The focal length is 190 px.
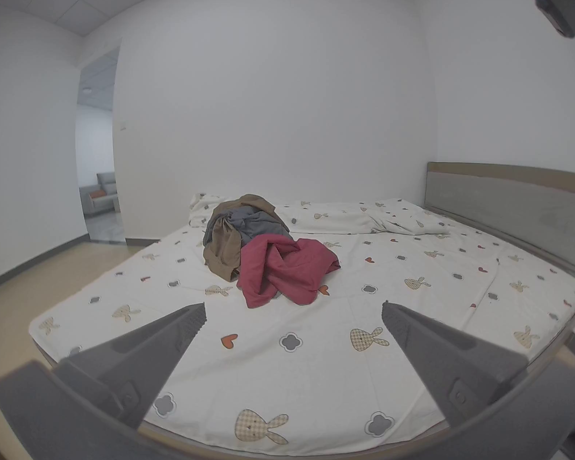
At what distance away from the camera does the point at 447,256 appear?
0.64 metres

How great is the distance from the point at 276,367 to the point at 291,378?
37 mm

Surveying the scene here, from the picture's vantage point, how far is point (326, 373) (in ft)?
0.97

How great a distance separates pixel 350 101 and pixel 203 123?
1207 millimetres

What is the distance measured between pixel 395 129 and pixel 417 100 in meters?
0.39

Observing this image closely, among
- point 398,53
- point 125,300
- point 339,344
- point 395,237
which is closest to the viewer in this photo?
point 339,344

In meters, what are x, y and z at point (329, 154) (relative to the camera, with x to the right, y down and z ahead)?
(0.330, -0.587, 1.377)

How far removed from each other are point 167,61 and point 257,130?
114.4cm

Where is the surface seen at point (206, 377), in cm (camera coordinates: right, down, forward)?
(-14.8, 27.3, 28.2)

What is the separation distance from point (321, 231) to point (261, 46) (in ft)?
4.98

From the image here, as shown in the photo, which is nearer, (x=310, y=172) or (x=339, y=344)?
(x=339, y=344)

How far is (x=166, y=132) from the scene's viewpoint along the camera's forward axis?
52.41 inches

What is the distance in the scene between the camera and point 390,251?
2.440ft

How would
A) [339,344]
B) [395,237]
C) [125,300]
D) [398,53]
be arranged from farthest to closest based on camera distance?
[398,53]
[395,237]
[125,300]
[339,344]

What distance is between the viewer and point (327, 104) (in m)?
1.26

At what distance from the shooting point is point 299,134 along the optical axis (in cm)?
133.4

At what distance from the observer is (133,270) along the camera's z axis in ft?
2.05

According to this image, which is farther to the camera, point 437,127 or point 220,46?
point 437,127

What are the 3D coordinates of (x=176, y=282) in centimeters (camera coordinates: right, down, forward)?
(-37.3, 18.1, 57.9)

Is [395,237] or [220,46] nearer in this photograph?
[395,237]

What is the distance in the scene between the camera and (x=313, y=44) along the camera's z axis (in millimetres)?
1083

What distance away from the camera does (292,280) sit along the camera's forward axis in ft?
1.71

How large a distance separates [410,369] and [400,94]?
1855 millimetres
